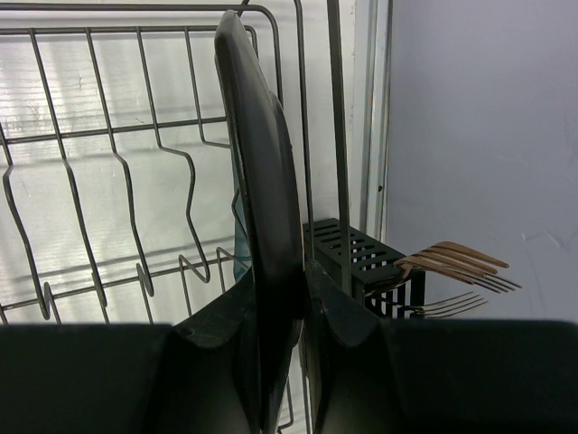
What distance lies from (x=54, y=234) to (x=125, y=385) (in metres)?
0.27

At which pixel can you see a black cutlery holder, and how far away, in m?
(362, 263), 0.233 m

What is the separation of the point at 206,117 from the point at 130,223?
0.10 meters

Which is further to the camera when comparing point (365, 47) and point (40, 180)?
point (365, 47)

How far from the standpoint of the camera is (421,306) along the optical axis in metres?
0.22

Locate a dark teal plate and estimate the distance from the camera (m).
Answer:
(262, 182), 0.101 m

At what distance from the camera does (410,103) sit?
340 mm

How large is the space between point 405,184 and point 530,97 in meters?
0.14

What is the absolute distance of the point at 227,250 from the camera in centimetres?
30.6

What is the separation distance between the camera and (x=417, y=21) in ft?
1.03

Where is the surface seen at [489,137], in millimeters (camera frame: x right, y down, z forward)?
(155, -59, 270)

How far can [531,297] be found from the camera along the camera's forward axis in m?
0.25

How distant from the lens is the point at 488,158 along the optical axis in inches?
10.75

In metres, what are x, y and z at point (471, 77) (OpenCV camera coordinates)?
(0.146, -0.108, 0.276)

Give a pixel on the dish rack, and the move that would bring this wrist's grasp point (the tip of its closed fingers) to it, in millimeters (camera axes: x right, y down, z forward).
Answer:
[90,135], offset (-138, -77, 100)

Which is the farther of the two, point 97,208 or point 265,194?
point 97,208

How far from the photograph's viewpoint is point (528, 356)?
31 millimetres

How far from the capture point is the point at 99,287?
0.28 m

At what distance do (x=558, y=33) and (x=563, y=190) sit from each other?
9.7cm

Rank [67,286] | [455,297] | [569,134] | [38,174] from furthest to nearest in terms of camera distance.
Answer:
[455,297]
[67,286]
[38,174]
[569,134]
